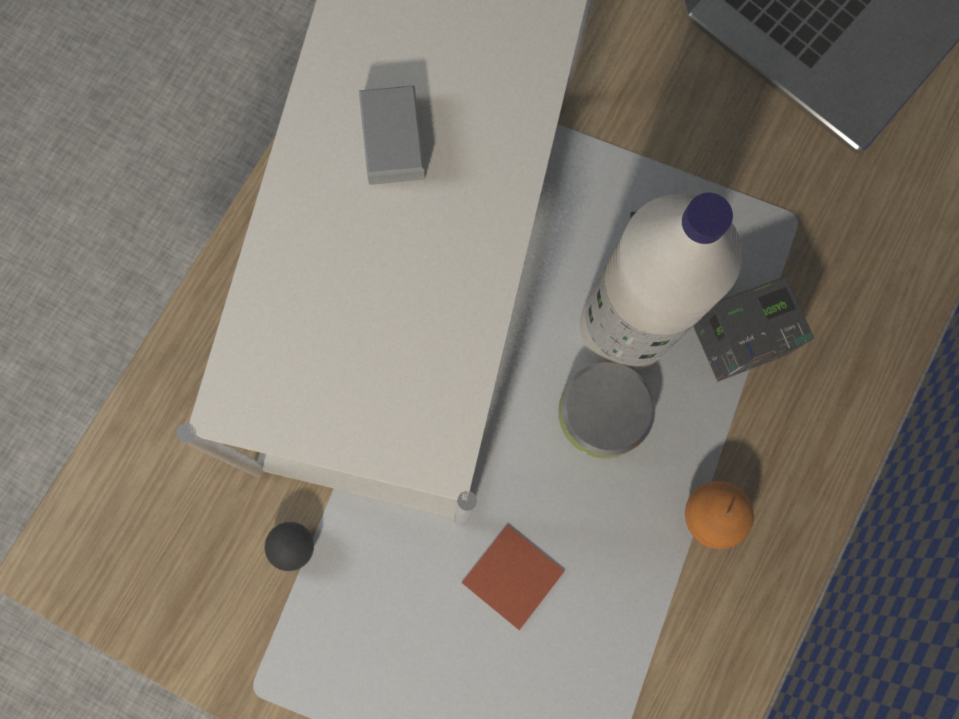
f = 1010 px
Question: Is the bottle near x=662, y=279 in front of the ball near x=289, y=546, as seen from the camera? Return JSON.
Answer: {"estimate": true}

Question: Is the surface at x=280, y=97 in front of the tile near x=513, y=577, as seen from the camera? Return JSON.
Answer: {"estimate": false}

Question: Is the surface at x=31, y=391 in front of the surface at x=881, y=65, as seen from the camera? Return JSON.
Answer: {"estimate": false}

Question: Is the surface at x=822, y=658 in front of the box near x=753, y=328, as seen from the camera? Return JSON.
Answer: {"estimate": false}

